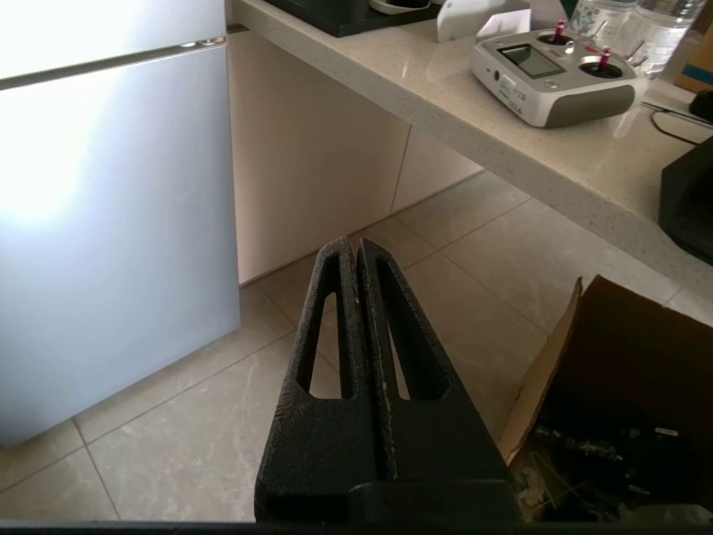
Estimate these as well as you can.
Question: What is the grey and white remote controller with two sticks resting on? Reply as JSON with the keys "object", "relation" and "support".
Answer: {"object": "remote controller", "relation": "on", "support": "countertop"}

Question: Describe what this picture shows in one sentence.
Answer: A black two-fingered gripper points out over a tiled floor, with a silver fridge on the left, a pale speckled counter holding a remote controller and clear bottles at the upper right, and an open cardboard box at the lower right.

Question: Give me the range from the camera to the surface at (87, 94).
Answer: 66.5 cm

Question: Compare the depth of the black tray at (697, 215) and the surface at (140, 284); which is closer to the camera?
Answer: The black tray at (697, 215)

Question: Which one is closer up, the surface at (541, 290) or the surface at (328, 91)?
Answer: The surface at (328, 91)

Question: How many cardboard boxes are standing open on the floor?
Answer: One

